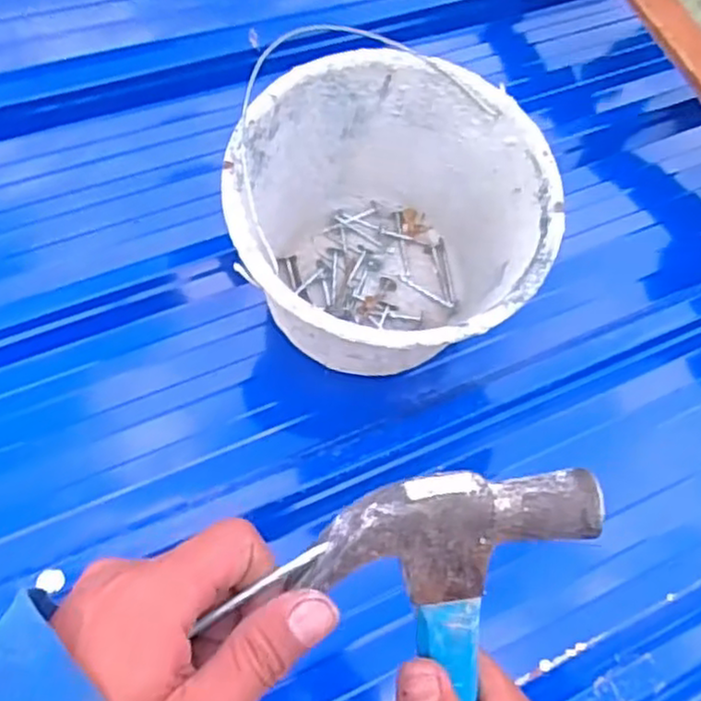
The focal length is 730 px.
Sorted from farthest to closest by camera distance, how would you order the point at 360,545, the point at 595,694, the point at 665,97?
the point at 665,97 → the point at 595,694 → the point at 360,545

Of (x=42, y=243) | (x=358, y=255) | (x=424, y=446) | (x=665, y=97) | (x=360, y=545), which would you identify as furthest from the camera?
(x=665, y=97)

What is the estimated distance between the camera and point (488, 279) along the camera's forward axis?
2.154 feet

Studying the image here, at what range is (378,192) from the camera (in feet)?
2.40

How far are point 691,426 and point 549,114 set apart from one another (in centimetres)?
43.8

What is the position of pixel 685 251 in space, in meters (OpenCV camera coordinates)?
(0.362, -0.107, 0.788)

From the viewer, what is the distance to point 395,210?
0.74 meters

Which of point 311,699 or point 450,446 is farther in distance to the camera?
point 450,446

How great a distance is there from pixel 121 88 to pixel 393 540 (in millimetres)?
704

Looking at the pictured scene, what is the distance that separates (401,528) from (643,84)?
0.84m

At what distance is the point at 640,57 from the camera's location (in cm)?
94.2

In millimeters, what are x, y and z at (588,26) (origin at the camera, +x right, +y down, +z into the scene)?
(318, -433, 973)

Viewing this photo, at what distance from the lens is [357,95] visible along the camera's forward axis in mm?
627

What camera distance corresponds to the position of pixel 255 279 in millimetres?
517

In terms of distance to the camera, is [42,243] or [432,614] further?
[42,243]

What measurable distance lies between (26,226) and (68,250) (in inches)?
2.00

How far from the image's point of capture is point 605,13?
95.9 centimetres

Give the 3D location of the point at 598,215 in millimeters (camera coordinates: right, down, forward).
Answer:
(288, -157, 848)

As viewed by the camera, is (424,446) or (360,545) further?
(424,446)

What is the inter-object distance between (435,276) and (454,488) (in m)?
0.46

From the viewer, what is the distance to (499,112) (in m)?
0.61

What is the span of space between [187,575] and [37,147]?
69.1 centimetres

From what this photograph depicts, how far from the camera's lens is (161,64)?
2.672 feet
